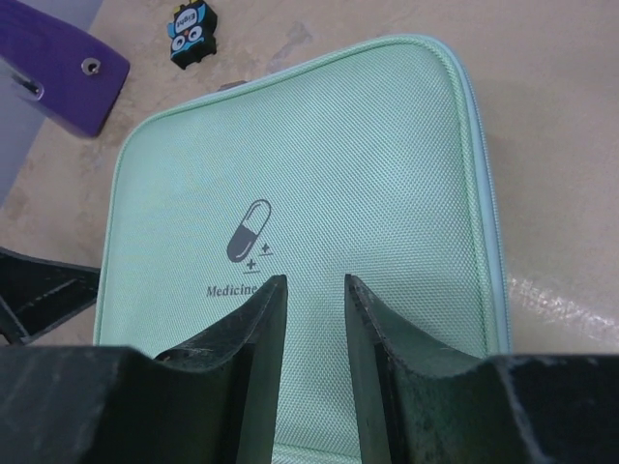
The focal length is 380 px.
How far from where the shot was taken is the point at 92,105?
436 mm

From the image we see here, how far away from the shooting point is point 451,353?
73mm

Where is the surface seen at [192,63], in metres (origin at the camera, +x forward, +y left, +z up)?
(0.411, 0.136, 0.191)

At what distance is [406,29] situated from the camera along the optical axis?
0.31 metres

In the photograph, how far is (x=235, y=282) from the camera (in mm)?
215

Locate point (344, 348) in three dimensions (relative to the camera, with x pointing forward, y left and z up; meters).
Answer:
(0.180, -0.013, -0.052)

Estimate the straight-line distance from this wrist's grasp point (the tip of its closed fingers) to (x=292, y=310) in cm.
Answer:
5.1

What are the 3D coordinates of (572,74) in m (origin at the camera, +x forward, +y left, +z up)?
(0.250, -0.169, 0.109)

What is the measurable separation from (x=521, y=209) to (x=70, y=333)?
17.60 inches

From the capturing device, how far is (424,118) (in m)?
0.18

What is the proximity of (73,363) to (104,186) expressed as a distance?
0.46 m

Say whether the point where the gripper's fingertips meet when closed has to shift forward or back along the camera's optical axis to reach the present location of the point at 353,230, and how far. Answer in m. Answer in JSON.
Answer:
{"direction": "forward", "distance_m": 0.038}

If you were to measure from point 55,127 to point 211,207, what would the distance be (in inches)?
16.22

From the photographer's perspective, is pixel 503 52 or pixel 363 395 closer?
pixel 363 395

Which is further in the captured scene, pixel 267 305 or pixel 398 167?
pixel 398 167

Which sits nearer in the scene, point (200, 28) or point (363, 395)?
point (363, 395)

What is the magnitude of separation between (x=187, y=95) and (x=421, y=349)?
406 mm

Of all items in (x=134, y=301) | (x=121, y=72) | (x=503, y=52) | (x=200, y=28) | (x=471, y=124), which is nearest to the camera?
(x=471, y=124)

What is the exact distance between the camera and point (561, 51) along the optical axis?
10.07 inches

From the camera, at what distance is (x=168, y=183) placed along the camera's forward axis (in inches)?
9.98

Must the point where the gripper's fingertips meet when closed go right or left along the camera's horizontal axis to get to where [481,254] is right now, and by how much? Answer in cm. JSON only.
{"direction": "right", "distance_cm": 7.0}

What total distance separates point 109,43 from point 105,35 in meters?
0.02

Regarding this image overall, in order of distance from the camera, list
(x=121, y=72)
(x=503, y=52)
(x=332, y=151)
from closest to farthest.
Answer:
(x=332, y=151) → (x=503, y=52) → (x=121, y=72)

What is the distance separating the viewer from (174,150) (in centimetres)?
25.6

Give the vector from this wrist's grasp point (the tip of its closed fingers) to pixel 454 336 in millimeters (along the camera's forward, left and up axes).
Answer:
(8, -58, -23)

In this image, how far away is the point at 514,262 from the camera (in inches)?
9.51
